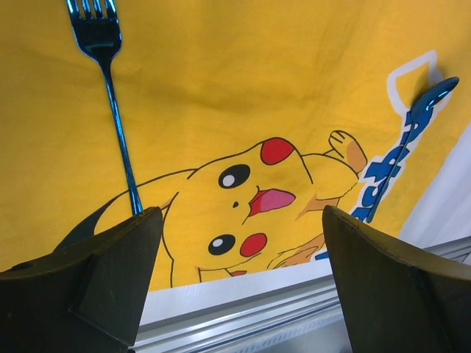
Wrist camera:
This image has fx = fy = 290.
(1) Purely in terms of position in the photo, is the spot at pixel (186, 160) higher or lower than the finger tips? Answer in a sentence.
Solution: The spot at pixel (186, 160) is higher in the photo.
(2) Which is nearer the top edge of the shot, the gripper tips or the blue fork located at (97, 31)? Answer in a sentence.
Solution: The blue fork located at (97, 31) is nearer the top of the shot than the gripper tips.
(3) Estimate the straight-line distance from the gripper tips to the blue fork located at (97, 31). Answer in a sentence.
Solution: From the fingertips, the distance to the blue fork located at (97, 31) comes to 12.7 centimeters.
